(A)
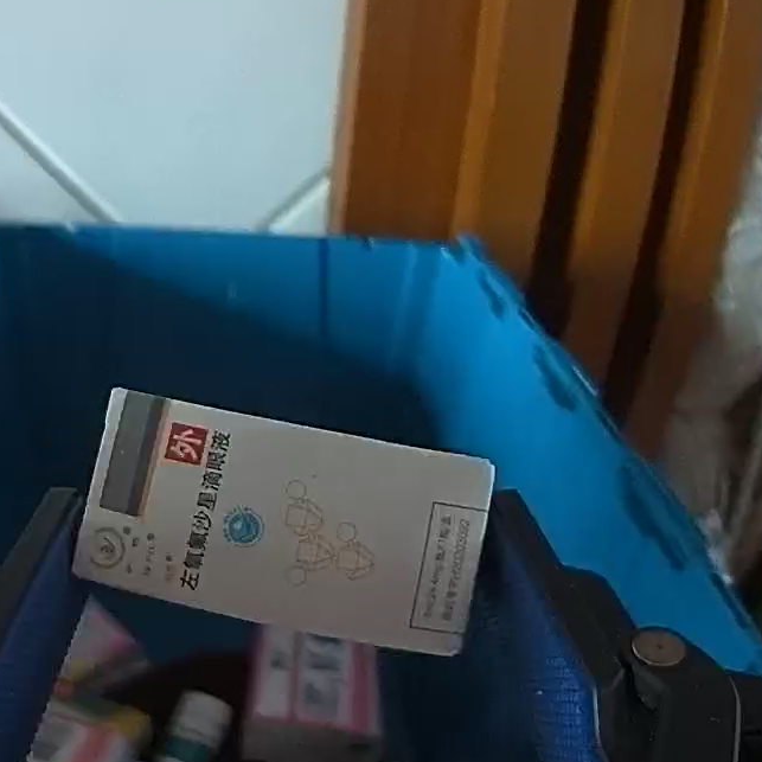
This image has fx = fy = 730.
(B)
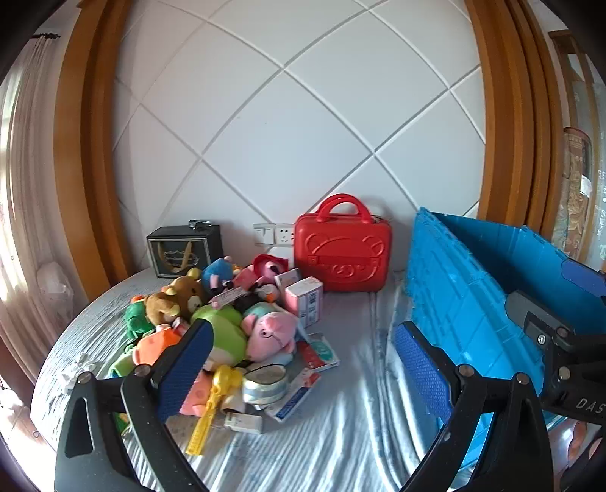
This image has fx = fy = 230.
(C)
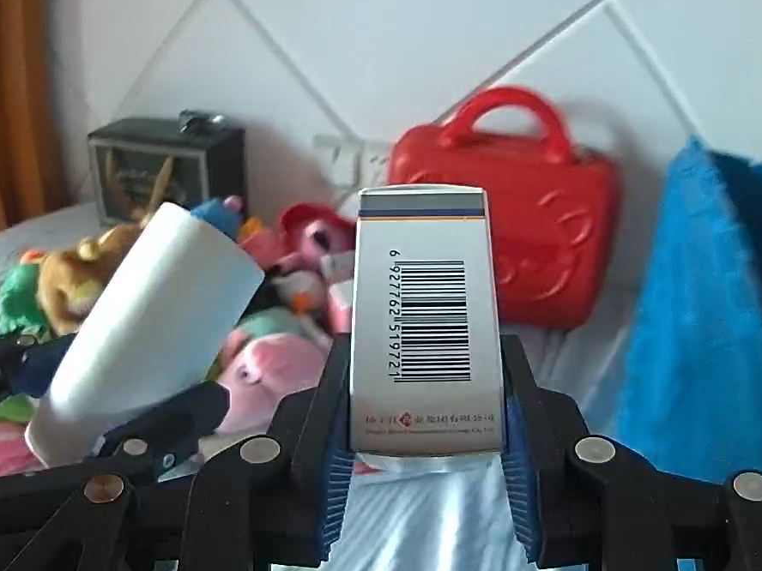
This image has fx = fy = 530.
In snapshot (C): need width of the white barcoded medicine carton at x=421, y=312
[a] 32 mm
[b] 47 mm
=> [a]
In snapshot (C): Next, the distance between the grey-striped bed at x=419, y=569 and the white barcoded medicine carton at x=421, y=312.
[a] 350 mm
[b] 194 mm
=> [a]
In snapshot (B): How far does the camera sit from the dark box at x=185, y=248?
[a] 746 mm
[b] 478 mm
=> [a]
